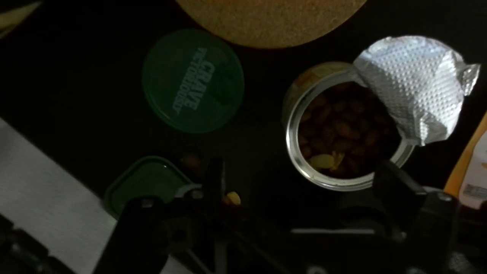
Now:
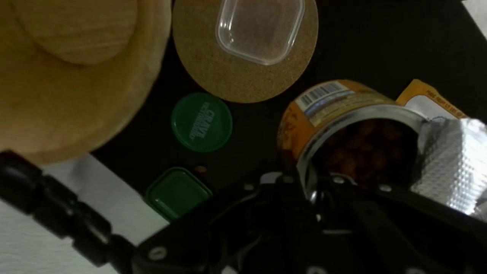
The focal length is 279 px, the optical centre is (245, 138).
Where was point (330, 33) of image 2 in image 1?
out of view
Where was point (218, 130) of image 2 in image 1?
[220, 97]
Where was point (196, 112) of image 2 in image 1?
[184, 65]
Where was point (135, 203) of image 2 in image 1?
[89, 210]
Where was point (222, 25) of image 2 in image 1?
out of view
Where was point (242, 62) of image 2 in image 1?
out of view
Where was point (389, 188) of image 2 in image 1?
on the gripper
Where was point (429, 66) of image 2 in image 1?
out of view
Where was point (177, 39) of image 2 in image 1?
out of view
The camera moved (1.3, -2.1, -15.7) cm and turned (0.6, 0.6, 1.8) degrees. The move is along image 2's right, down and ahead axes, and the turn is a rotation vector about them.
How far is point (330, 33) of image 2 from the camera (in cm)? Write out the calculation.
In image 1: out of view, so can't triangulate
Depth ≈ 35.3 cm
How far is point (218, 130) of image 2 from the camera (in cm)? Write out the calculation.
In image 1: (220, 97)
Lens distortion: small
Corrected for the turn = (220, 97) rotated by (-0.6, -0.6, -1.8) degrees = (216, 101)
Parallax in y = 101 - 130 = -29 px
Pixels from centre = 101 - 138 = -37 px
Depth = (focal length · move down - pixels from centre · move ahead) / parallax = (279 · (-2.1) - (-37) · (-15.7)) / (-29) = (-585.9 - 580.9) / (-29) = -1166.8 / (-29) = 40.2 cm
